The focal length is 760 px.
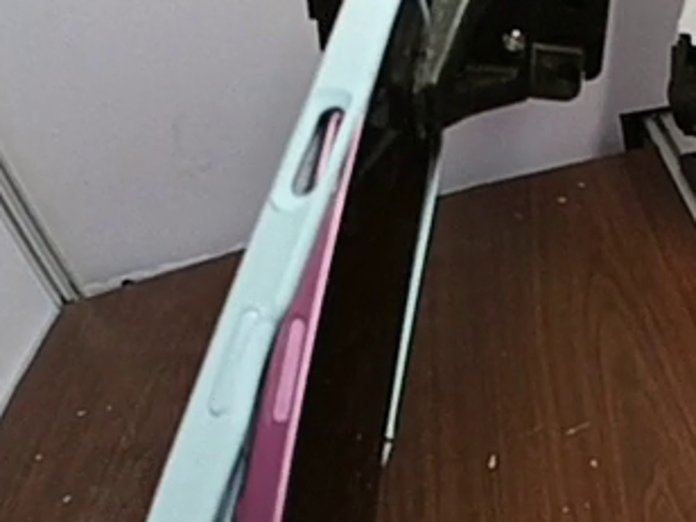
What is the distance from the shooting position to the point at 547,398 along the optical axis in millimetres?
480

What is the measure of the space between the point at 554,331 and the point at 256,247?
0.438m

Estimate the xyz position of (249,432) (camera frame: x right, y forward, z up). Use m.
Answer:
(-0.016, 0.117, -0.026)

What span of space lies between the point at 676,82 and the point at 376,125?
431 millimetres

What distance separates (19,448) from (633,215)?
0.606 metres

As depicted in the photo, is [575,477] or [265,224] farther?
[575,477]

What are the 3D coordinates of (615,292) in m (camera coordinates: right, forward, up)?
(0.199, 0.543, -0.022)

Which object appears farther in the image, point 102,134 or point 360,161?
point 102,134

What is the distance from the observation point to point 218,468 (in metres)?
0.115

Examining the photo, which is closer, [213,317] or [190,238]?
[213,317]

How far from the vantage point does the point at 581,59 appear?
23.3cm

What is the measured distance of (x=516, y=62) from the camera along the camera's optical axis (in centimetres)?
22.8

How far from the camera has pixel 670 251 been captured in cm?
55.8

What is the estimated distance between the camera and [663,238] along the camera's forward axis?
576 mm

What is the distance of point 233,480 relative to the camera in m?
0.115

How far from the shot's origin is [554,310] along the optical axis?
55.1cm

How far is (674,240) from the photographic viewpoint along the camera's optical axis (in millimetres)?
567

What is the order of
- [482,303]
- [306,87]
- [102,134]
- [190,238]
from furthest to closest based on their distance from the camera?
[190,238] → [102,134] → [306,87] → [482,303]

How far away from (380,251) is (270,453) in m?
0.061

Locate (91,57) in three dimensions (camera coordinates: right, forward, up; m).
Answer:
(-0.286, 0.794, 0.224)

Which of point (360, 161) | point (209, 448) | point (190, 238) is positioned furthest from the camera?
point (190, 238)

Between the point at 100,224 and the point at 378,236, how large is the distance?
81.4cm

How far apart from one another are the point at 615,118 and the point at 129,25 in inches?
20.62
